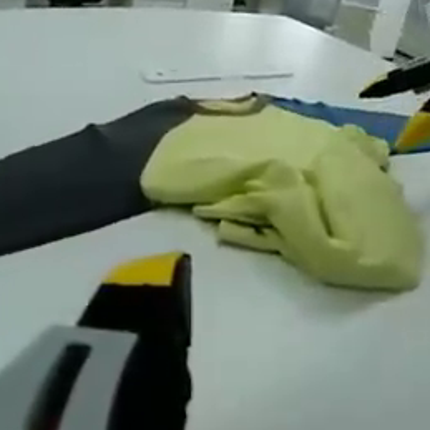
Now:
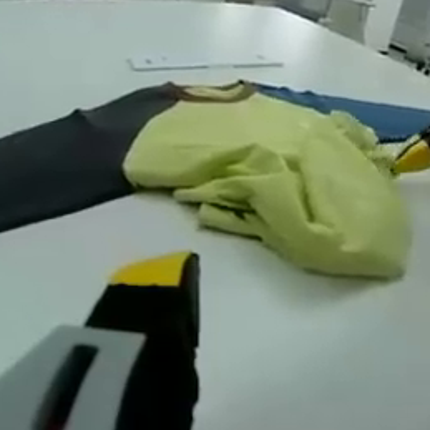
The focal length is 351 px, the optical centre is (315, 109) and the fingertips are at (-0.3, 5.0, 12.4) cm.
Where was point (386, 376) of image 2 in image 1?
[400, 383]
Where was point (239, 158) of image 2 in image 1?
[257, 174]
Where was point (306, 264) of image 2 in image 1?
[324, 278]
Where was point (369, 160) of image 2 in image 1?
[382, 173]
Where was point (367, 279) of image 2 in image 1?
[383, 291]
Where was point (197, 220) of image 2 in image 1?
[217, 236]
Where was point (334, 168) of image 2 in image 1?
[349, 182]
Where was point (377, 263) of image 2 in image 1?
[392, 275]
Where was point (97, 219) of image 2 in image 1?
[115, 237]
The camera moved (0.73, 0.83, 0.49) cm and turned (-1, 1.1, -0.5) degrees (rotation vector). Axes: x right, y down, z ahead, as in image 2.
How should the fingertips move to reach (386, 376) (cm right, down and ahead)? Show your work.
In image 1: (400, 383)
Lens distortion: too large to triangulate
Depth ≈ 16.6 cm
Right of the camera ≈ 4.4 cm
Down from the camera ≈ 16.4 cm
From the fingertips = (right, down, depth) − fingertips = (4.4, 16.4, 16.6) − (-0.3, 5.0, 12.4) = (4.7, 11.4, 4.2) cm
If I closed now, would that point be between the fingertips? no
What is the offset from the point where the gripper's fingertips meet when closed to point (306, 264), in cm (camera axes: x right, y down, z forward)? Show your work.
In image 1: (324, 278)
Lens distortion: too large to triangulate
Depth ≈ 23.5 cm
Right of the camera ≈ -0.6 cm
Down from the camera ≈ 11.2 cm
From the fingertips = (right, down, depth) − fingertips = (-0.6, 11.2, 23.5) − (-0.3, 5.0, 12.4) = (-0.3, 6.2, 11.1) cm
If I closed now, would that point be between the fingertips? no
